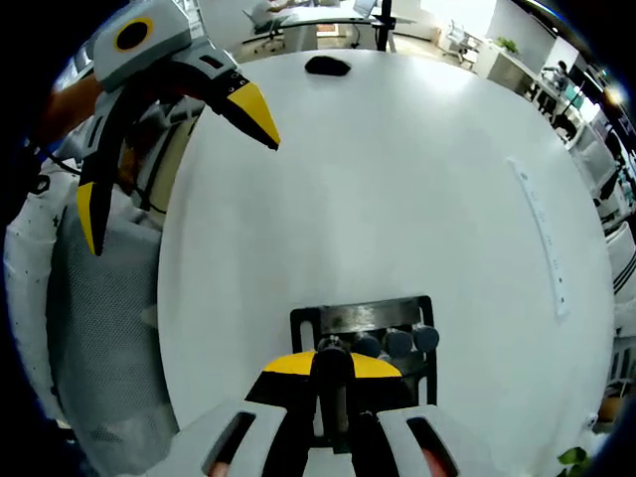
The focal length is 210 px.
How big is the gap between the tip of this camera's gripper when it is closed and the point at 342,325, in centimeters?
2.4

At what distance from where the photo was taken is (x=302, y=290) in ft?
0.649

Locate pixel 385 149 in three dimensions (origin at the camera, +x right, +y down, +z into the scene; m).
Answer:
(0.075, -0.137, 0.247)

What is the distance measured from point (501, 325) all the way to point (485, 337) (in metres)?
0.031

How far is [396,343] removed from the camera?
125mm

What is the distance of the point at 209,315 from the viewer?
19.1 cm

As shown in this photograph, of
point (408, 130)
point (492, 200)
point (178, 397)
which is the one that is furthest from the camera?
point (408, 130)

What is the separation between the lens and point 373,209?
221mm

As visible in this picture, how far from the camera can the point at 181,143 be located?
1210mm

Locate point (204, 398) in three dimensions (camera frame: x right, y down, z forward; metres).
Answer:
(-0.138, 0.163, 0.163)

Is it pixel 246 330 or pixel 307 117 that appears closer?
pixel 246 330

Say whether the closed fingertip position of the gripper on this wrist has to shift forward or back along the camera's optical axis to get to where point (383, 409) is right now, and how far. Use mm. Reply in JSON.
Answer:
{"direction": "back", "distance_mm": 68}

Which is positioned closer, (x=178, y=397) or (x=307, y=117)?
(x=178, y=397)

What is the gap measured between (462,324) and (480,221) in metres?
0.133

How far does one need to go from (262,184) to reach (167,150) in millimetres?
1757

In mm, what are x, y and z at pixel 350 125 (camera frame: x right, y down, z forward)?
(32, -182, 261)

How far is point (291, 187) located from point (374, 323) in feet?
0.559

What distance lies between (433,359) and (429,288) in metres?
0.073

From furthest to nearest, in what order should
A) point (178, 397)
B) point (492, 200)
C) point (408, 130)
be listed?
point (408, 130), point (492, 200), point (178, 397)

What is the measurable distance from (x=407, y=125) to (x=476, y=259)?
0.218 meters

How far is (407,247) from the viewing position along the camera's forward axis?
0.208 metres

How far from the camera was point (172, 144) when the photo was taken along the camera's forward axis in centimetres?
122.1

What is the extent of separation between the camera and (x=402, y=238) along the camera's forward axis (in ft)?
0.693

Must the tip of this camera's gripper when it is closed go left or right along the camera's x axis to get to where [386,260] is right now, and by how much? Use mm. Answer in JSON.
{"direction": "right", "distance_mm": 54}

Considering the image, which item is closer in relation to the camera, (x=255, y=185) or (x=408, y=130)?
(x=255, y=185)

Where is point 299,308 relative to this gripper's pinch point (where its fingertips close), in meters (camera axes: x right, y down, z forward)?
(-0.030, -0.010, 0.065)

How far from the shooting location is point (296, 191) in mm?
229
